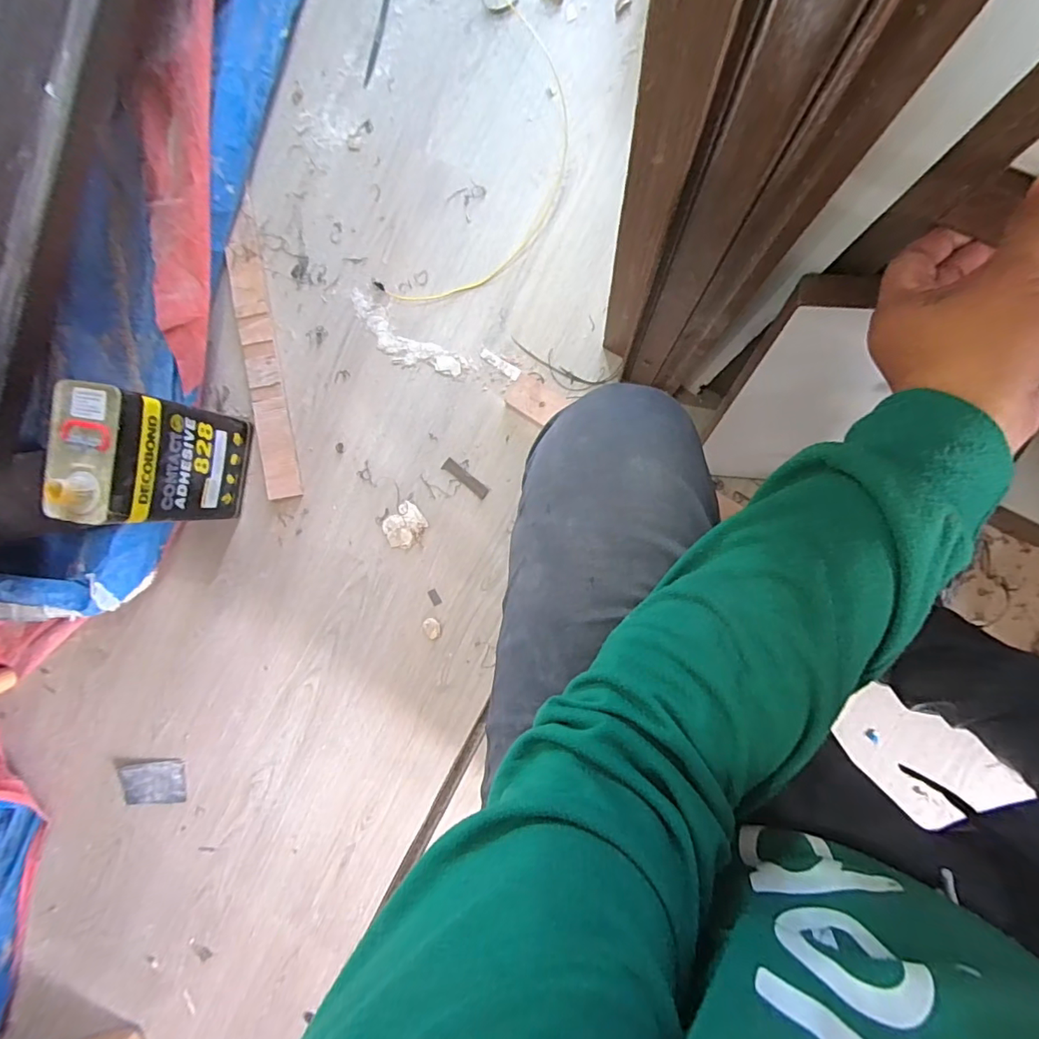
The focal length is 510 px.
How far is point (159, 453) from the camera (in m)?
0.67
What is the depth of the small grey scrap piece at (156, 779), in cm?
89.0
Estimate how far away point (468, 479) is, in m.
0.79
